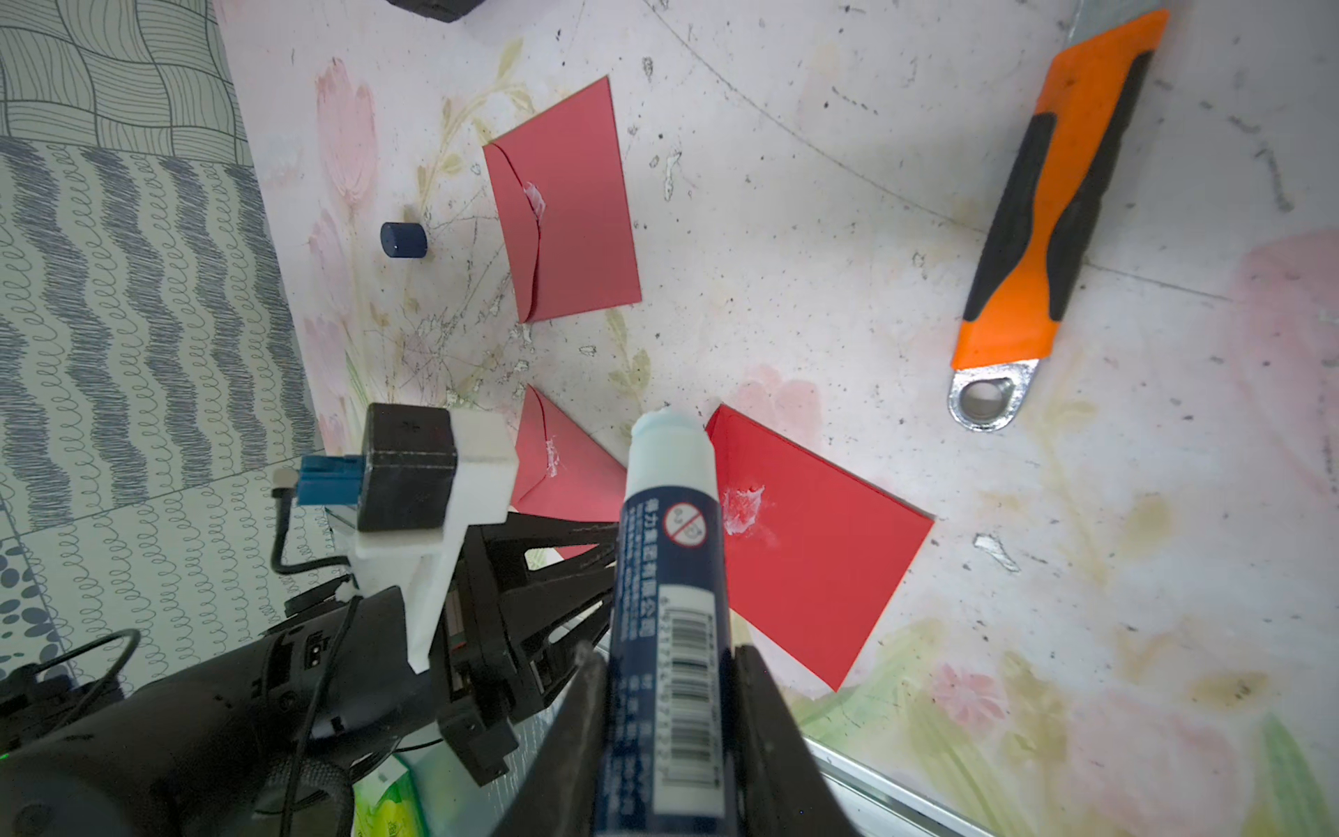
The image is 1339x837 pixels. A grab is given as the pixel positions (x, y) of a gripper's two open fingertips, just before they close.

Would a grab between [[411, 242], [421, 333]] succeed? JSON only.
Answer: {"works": false, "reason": "finger_hits_object"}

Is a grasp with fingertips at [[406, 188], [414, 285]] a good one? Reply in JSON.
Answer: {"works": true}

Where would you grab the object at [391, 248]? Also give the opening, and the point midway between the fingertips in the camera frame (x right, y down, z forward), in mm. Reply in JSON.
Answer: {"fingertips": [[407, 208], [415, 270]], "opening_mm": 45, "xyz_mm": [-204, -128, 380]}

